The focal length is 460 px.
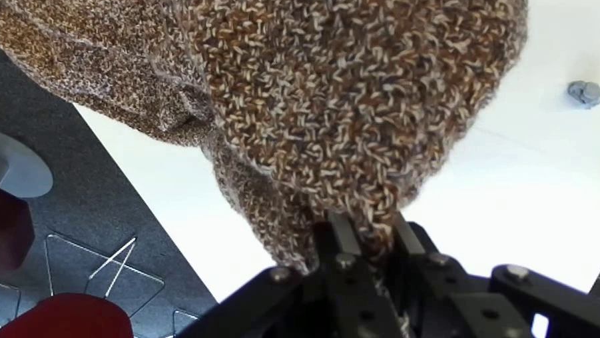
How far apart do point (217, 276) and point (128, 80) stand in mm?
551

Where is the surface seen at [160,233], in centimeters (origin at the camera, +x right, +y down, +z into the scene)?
(-69.1, 31.6, 220.4)

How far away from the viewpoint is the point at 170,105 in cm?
52.0

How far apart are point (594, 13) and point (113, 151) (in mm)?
608

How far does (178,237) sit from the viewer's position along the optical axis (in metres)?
0.834

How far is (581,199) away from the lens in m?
0.666

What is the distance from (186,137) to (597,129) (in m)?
0.503

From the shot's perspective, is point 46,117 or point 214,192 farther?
point 46,117

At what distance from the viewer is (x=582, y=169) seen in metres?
0.624

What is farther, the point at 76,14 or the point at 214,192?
the point at 214,192

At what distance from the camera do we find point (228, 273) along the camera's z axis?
36.62 inches

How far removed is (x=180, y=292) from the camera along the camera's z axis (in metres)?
2.685

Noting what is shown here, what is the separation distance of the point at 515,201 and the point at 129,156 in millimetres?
569

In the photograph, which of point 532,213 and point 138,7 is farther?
point 532,213

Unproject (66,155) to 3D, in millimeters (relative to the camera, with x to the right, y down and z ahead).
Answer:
(-955, -57, 1820)

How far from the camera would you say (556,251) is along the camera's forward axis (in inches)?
30.11

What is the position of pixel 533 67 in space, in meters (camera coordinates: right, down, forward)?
(0.255, -0.111, 0.516)

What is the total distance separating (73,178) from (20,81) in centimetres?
52.0

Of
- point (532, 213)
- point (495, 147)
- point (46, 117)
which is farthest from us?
point (46, 117)

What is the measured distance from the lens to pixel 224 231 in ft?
2.639

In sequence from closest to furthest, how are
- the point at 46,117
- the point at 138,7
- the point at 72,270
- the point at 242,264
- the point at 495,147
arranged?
the point at 138,7 → the point at 495,147 → the point at 242,264 → the point at 46,117 → the point at 72,270

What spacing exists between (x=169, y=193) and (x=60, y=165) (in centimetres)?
138.9

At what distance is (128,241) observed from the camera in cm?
227.9
